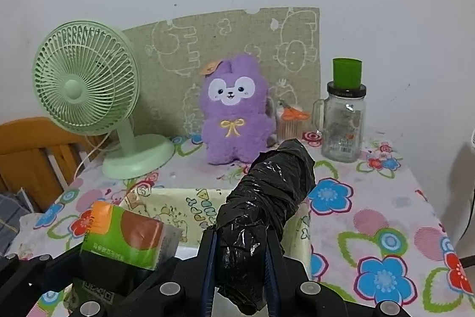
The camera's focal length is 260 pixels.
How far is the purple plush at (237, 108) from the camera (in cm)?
51.2
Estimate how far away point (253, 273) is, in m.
0.103
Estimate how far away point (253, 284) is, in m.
0.105
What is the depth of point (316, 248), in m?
0.310
